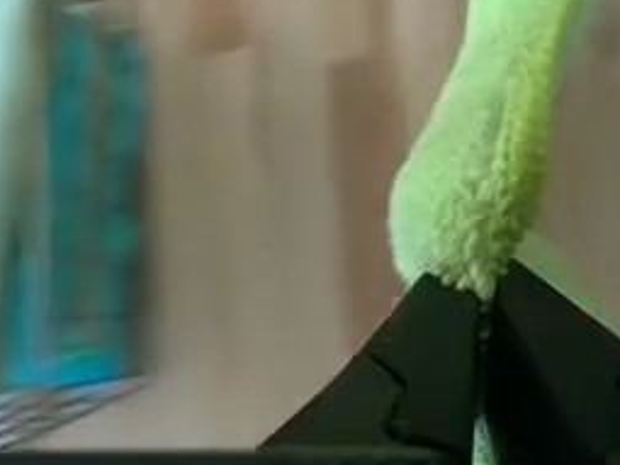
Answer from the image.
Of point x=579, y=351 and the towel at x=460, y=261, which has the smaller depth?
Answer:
point x=579, y=351
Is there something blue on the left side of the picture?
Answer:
Yes, there is a blurry blue object on the left.
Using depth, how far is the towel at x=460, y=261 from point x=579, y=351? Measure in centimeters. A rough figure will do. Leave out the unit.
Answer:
3
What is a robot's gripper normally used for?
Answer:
It is used for grasping and holding objects.
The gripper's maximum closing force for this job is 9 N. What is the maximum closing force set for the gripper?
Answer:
9 N
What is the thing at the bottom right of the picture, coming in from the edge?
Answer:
Black gripper fingers
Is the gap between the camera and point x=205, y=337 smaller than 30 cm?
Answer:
No
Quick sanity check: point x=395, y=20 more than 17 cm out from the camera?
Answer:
Yes
